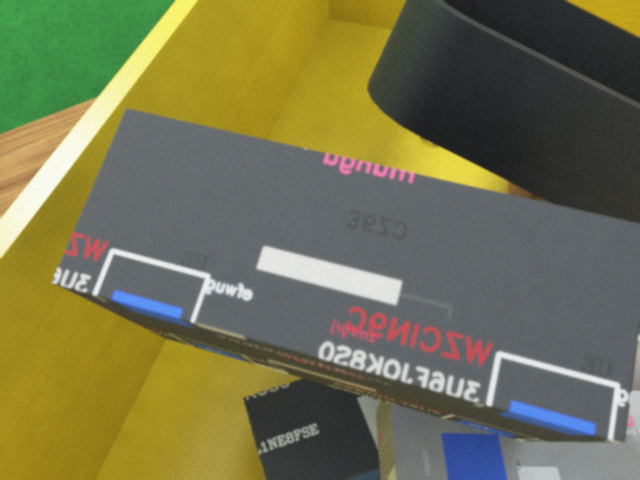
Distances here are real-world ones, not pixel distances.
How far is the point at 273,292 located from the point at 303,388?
142 mm

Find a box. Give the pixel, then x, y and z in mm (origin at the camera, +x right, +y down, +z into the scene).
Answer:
(366,278), at (13, 11, 172)

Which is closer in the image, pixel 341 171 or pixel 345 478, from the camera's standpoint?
pixel 341 171

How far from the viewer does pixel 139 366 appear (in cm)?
35.3

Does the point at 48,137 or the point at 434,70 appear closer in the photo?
the point at 434,70

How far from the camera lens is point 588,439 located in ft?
0.556

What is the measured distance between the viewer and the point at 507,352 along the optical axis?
0.534 feet

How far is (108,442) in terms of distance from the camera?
1.103ft

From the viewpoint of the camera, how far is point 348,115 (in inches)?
20.16

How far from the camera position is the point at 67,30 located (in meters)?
0.805

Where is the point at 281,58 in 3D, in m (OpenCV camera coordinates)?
(-0.031, -0.145, 0.480)

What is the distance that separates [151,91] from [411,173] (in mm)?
166

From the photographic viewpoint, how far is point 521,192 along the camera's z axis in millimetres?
438

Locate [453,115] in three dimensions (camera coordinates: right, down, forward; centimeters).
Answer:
(6.0, -5.6, 26.9)

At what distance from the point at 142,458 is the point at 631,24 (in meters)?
0.512

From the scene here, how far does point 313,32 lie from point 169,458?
0.391 metres

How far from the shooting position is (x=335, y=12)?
0.591 m

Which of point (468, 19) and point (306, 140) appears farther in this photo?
point (306, 140)
